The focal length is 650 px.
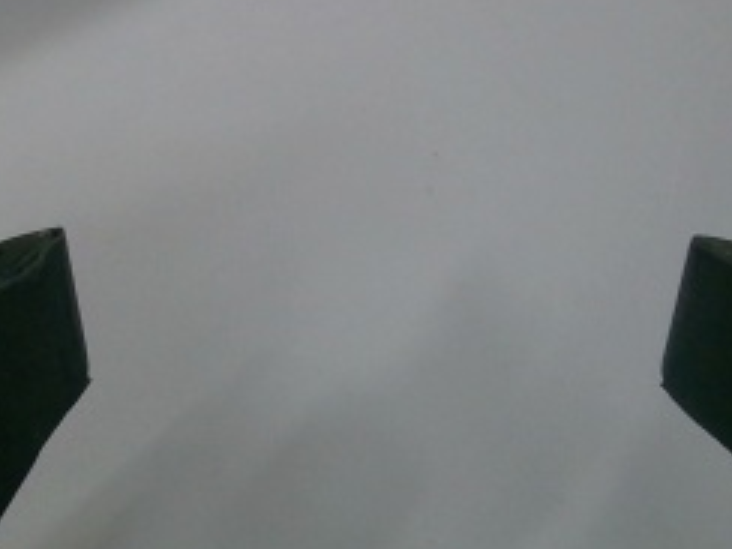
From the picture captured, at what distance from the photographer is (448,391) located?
0.142 metres

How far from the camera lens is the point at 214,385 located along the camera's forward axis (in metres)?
0.135

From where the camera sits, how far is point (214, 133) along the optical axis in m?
0.171

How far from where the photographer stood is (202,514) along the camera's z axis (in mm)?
121

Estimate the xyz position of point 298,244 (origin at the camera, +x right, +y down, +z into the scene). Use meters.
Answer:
(-0.017, -0.007, 0.157)

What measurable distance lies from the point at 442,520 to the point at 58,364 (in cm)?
7.9

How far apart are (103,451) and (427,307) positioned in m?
0.076

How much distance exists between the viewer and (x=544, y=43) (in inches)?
8.29

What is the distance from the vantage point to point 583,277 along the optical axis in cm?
16.4

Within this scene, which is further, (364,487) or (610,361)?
(610,361)

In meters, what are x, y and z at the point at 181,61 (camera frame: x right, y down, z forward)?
(-0.053, -0.061, 0.184)

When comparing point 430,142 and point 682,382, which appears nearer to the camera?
point 682,382

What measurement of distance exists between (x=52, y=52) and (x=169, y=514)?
0.133 meters

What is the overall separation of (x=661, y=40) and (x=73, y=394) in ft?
0.699

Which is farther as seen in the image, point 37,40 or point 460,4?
point 460,4

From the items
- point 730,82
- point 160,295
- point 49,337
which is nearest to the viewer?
point 49,337

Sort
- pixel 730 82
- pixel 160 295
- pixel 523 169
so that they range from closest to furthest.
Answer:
pixel 160 295, pixel 523 169, pixel 730 82

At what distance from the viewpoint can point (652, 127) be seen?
19.7 centimetres

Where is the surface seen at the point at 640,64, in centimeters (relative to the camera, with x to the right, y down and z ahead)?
(8.7, -6.7, 21.2)

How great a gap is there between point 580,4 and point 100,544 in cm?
21.5

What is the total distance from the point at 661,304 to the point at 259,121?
113mm

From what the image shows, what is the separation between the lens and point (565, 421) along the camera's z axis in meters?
0.143

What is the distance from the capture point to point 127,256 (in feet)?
0.485
